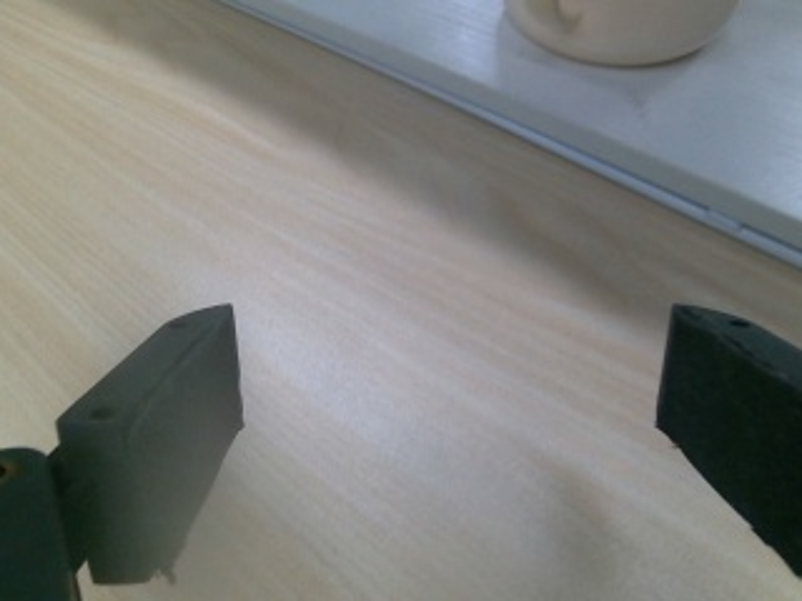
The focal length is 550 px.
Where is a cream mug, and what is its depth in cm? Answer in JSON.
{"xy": [610, 31], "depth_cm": 17.5}
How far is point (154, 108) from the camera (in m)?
0.214
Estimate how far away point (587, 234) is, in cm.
16.9
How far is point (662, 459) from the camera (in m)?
0.130
